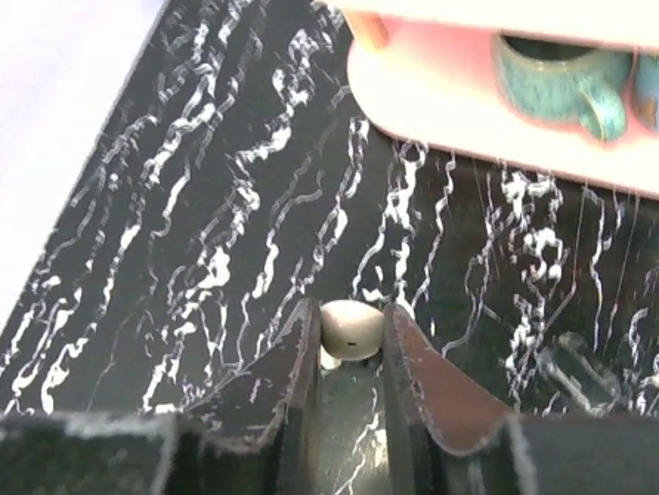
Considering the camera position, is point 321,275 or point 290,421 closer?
point 290,421

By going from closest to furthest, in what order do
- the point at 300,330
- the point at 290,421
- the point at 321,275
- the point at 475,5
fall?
the point at 290,421
the point at 300,330
the point at 475,5
the point at 321,275

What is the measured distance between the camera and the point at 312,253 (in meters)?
0.541

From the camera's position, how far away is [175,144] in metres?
0.655

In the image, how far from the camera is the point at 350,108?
584 mm

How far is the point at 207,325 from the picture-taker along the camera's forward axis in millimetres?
555

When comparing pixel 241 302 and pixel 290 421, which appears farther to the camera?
pixel 241 302

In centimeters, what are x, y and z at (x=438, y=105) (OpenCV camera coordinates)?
(9.8, -12.7, 51.4)

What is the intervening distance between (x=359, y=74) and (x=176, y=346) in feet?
1.031

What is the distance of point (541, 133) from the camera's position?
467 mm

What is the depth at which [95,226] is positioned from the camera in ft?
2.147

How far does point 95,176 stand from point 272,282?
0.283m

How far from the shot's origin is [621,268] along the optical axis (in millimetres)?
436

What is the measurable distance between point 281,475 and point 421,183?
479 mm

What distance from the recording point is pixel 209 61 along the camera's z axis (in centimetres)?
68.3

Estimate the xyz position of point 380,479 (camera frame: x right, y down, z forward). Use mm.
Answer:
(40, 180, 448)

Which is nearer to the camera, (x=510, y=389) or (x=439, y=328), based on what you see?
(x=510, y=389)

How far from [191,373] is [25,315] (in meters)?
0.231

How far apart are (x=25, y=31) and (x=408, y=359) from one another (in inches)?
27.33

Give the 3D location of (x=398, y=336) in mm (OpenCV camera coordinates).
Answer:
(14, 18, 117)

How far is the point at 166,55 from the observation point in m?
0.713

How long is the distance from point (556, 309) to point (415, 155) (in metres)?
0.190

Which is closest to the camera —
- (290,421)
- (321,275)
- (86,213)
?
(290,421)
